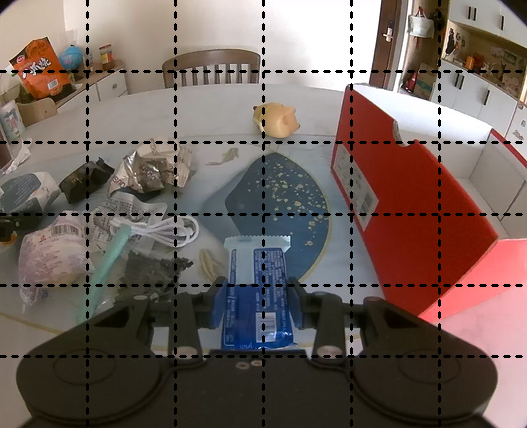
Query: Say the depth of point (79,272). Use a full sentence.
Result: The distance from the camera to point (79,272) comes out to 0.167m.
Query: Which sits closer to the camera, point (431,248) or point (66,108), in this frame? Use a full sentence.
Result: Of point (431,248) and point (66,108), the shallower in depth is point (431,248).
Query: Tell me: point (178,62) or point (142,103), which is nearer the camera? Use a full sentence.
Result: Between point (178,62) and point (142,103), the lens is nearest to point (142,103).
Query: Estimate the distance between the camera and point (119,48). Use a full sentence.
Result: The estimated depth of point (119,48) from the camera is 0.852m.
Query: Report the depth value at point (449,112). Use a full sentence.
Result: Point (449,112) lies at roughly 0.201m from the camera.
